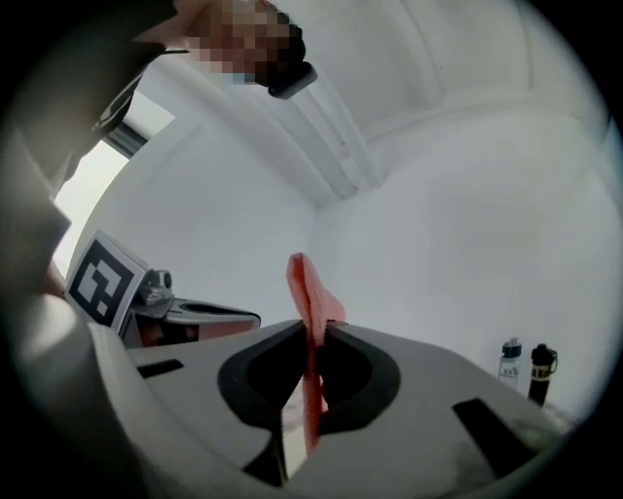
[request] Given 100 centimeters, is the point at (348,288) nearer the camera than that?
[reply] Yes.
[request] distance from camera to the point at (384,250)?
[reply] 60.2 centimeters.
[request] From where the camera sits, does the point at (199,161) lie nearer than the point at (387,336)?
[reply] No.
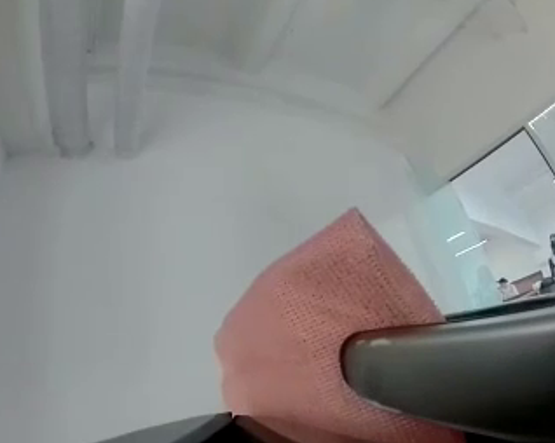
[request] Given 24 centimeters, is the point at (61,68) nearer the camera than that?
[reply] No.
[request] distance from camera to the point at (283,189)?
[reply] 113.1 centimeters.
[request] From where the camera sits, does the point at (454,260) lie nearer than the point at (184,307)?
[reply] No.
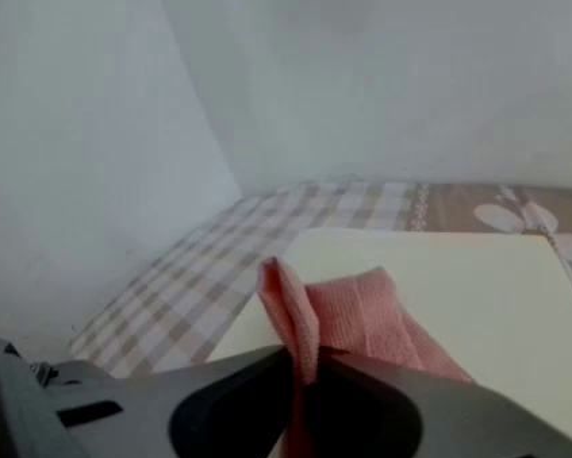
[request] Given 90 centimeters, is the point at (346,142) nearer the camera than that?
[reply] Yes.
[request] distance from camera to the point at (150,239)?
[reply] 50.1 centimeters.
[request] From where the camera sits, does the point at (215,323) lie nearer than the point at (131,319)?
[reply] Yes.
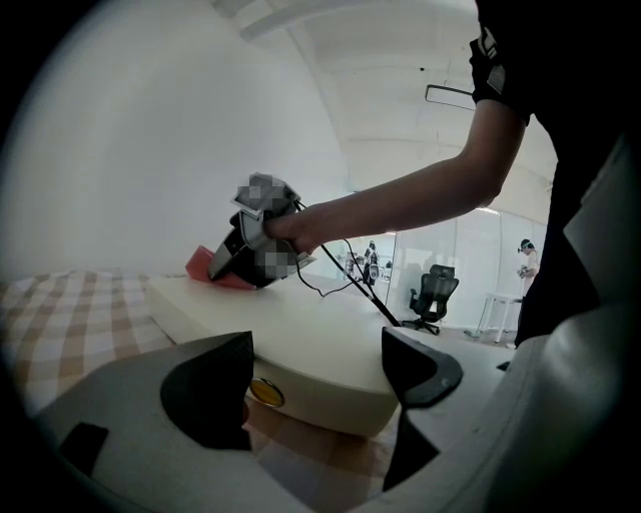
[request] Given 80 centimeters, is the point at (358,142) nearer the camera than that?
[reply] No.
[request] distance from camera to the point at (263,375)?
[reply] 7.7 centimeters.
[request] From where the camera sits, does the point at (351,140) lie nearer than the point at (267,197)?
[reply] No.
